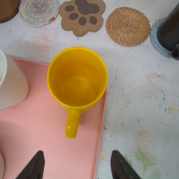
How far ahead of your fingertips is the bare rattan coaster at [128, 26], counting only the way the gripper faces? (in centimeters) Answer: 26 cm.
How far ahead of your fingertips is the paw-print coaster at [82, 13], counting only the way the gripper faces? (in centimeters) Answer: 28 cm.
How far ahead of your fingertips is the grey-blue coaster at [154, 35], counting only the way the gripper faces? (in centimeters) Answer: 24 cm.
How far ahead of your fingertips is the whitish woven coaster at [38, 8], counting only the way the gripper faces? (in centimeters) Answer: 30 cm.
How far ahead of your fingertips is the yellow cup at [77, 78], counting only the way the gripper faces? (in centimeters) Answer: 17 cm.
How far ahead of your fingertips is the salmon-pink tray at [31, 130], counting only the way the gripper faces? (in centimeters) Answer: 11 cm.
